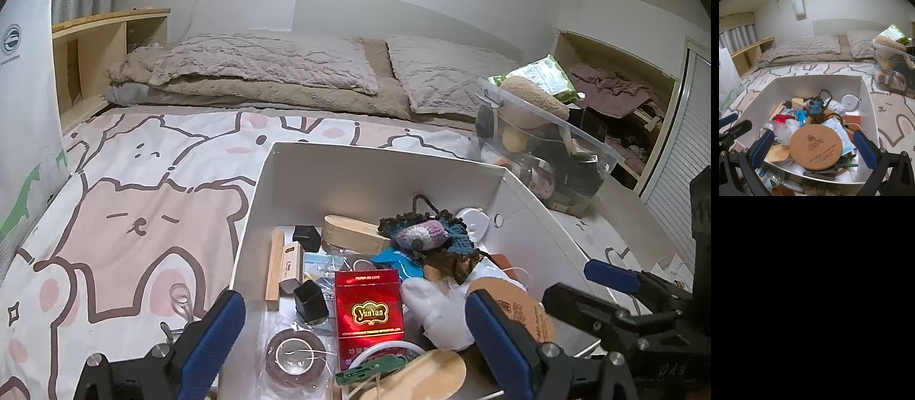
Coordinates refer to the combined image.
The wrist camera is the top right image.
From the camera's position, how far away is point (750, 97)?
1.465 ft

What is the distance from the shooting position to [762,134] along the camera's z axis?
0.753ft

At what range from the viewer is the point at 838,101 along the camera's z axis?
0.32 meters

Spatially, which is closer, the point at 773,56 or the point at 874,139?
the point at 874,139

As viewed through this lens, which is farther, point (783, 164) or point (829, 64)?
point (829, 64)

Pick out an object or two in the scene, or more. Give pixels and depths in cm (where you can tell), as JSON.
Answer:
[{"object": "rope coil", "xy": [821, 190]}, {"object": "white shopping bag", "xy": [720, 78]}, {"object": "round cork coaster", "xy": [815, 145], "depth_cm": 14.6}]

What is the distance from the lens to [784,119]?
0.23m

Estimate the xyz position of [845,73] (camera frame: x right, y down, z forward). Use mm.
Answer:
(163, -140, 496)

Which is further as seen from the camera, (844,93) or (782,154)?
(844,93)

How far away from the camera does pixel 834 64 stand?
573 millimetres

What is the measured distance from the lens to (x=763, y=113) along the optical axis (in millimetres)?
272

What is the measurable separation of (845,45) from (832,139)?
856 millimetres

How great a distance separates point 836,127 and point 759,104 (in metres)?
0.24

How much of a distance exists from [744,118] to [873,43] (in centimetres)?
55.7

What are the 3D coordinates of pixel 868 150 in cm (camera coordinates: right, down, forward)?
(4.9, 4.8, 6.6)

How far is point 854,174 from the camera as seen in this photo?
0.14m

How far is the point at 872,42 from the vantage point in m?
0.33

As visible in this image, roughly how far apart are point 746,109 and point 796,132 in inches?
6.50
